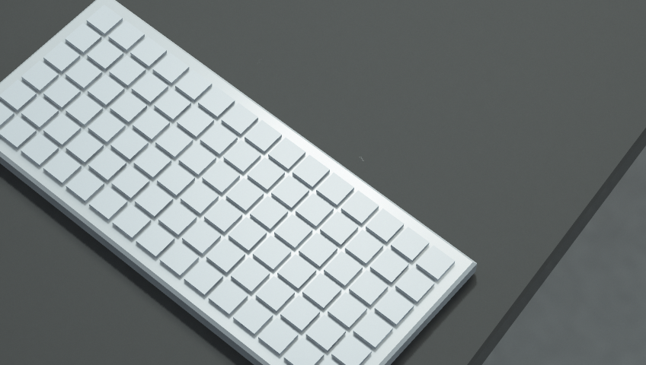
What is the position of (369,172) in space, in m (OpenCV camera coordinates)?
(0.028, -0.006, 1.035)

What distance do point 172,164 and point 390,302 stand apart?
15.9 centimetres

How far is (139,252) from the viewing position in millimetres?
988

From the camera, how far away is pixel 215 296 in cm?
97.1

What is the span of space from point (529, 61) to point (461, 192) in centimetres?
10.8

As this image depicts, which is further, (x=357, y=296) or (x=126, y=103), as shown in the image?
(x=126, y=103)

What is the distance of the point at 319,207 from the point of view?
1002mm

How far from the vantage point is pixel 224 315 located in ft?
3.177

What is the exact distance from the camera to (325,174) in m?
1.016

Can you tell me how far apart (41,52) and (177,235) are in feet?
0.521

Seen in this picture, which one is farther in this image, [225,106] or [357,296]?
[225,106]

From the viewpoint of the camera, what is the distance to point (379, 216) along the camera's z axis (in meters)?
1.000

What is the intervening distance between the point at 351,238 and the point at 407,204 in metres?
0.049

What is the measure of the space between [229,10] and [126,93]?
100 millimetres

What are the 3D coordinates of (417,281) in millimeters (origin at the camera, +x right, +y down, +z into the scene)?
(55, 57, 978)

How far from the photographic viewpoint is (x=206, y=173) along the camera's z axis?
1.013 m

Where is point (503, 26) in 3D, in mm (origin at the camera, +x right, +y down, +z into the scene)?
(116, -100, 1093)

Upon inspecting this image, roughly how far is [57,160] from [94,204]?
3.9 cm

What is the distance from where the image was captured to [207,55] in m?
1.078

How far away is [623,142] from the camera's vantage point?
1050 mm
